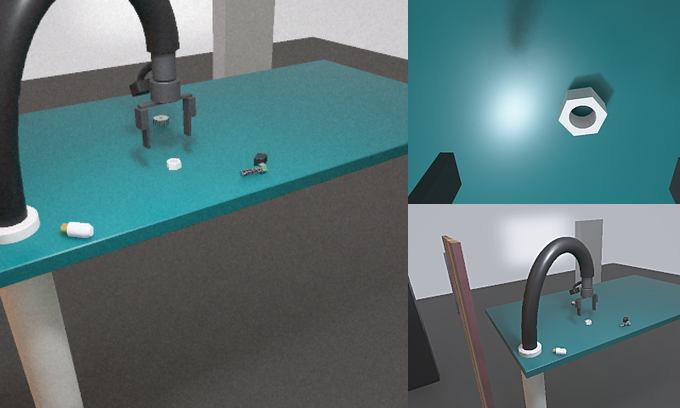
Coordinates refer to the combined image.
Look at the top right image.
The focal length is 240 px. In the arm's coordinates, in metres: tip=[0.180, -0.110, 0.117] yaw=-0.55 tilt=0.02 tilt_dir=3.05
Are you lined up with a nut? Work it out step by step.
Nut: at (582, 122)
Spot straight below the gripper: (567, 113)
Offset right in the image ≈ 0.009 m
Offset up in the image ≈ -0.011 m
Image right, in the arm's axes = (cos(yaw), sin(yaw)) = (cos(-0.55), sin(-0.55)) = (0.853, -0.523)
Image up, in the arm's axes = (-sin(yaw), cos(yaw)) = (0.523, 0.853)
Move = offset right · image right + offset up · image up = 0.009 · (0.853, -0.523) + (-0.011) · (0.523, 0.853) = (0.002, -0.014) m
Goal = tip + move = (0.180, -0.110) + (0.002, -0.014) = (0.182, -0.124) m
Distance to move = √(0.002² + (-0.014)²) = 0.014 m
Lined up (within 0.02 m)? 0.014 < 0.02, so yes
